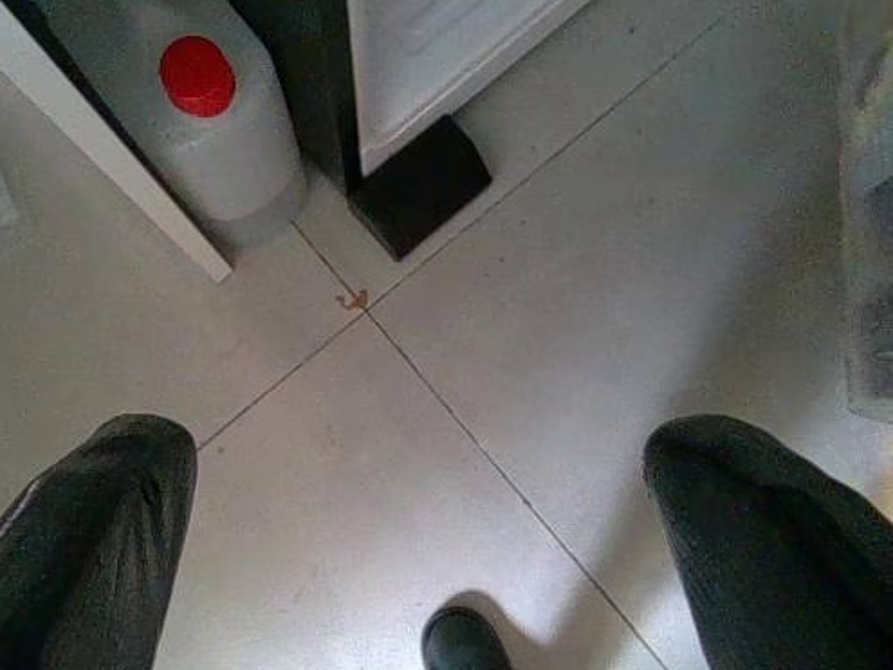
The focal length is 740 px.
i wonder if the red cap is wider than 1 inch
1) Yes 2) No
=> 1
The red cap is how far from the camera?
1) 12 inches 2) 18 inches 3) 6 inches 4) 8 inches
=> 2
